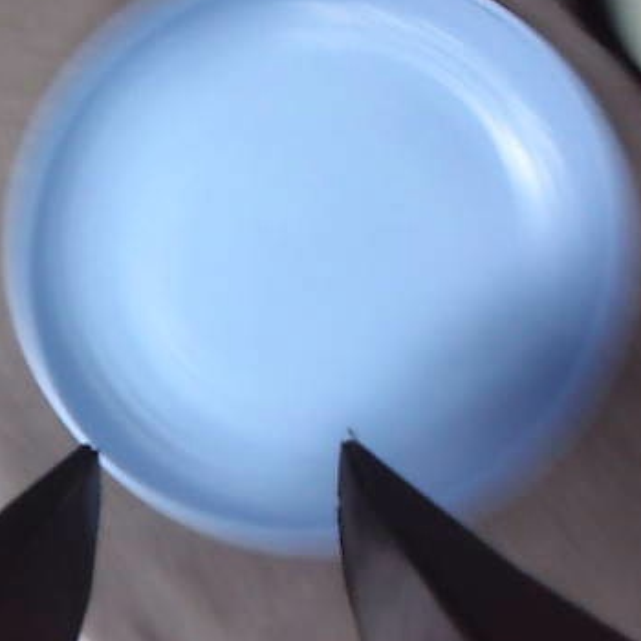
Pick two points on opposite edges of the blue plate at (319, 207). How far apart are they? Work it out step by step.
Actual size ≈ 20.4 cm
Edges: (16, 329), (621, 159)
Apparent size = sqrt((621 - 16)^2 + (329 - 159)^2) = 628 px
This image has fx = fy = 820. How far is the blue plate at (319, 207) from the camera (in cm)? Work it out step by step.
Distance = focal length * actual size / apparent size = 820 * 20.4 / 628 = 26.6 cm
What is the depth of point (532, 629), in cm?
7.3
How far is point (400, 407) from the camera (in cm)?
28.4
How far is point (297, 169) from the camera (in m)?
0.293
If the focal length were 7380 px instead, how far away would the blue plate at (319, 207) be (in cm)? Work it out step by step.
Distance = focal length * actual size / apparent size = 7380 * 20.4 / 628 = 239.7 cm
